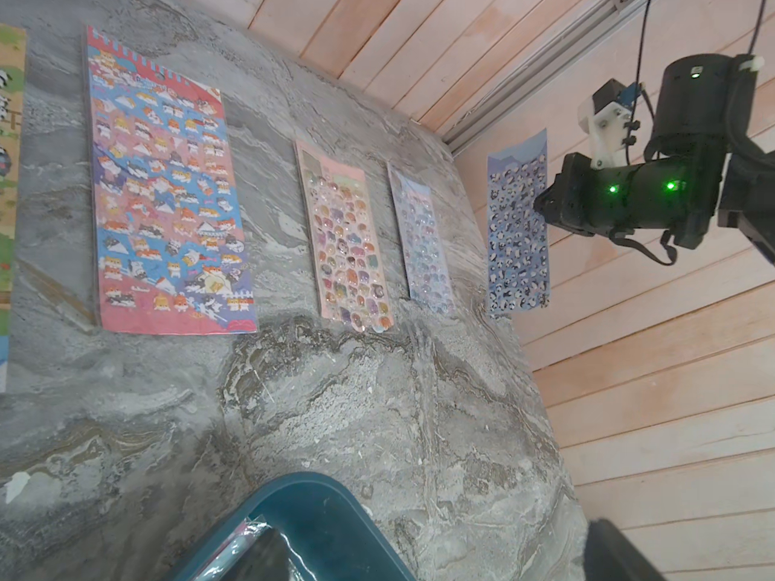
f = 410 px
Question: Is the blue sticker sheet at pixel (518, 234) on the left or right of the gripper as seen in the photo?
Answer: right

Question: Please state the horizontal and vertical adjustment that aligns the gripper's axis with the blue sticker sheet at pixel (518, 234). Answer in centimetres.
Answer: 9.2 centimeters right / 4.9 centimeters down

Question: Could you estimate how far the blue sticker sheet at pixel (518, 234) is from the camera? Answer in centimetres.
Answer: ~46.4 centimeters

